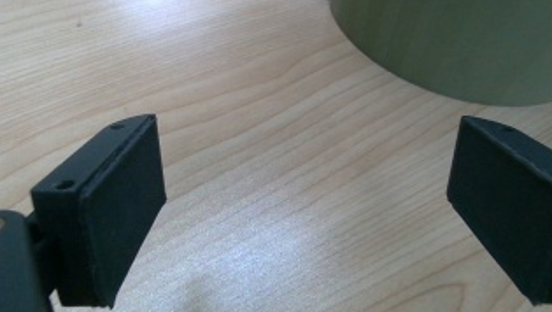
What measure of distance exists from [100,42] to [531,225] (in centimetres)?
20.1

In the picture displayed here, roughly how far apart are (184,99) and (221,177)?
0.155 ft

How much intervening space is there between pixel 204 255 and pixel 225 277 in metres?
0.011

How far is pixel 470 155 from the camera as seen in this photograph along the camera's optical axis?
9.5cm

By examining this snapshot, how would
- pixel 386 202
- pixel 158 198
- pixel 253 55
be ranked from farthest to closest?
1. pixel 253 55
2. pixel 386 202
3. pixel 158 198

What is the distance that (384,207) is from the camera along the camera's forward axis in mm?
151

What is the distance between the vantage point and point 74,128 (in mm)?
165

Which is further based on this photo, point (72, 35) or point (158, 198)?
point (72, 35)

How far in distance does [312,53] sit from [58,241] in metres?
0.160

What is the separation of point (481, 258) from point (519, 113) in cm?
8.6

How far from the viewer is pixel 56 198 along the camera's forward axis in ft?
0.220

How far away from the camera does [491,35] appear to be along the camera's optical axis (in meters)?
0.154

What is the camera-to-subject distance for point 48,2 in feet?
0.704

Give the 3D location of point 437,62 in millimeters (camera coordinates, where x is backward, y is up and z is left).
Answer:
(-175, 44, -76)

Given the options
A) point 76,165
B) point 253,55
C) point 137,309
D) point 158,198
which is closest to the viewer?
point 76,165

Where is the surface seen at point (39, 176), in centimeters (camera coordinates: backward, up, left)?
(-15.1, -0.8, 9.4)

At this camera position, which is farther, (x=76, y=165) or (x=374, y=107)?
(x=374, y=107)

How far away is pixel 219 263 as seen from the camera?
0.443 feet

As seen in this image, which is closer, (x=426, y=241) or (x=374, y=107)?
(x=426, y=241)

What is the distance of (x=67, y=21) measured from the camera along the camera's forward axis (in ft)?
0.677

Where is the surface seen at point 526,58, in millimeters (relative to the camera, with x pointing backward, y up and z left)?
(-160, 42, -108)

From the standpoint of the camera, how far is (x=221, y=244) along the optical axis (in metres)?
0.139

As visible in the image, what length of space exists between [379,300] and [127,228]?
8.9 centimetres
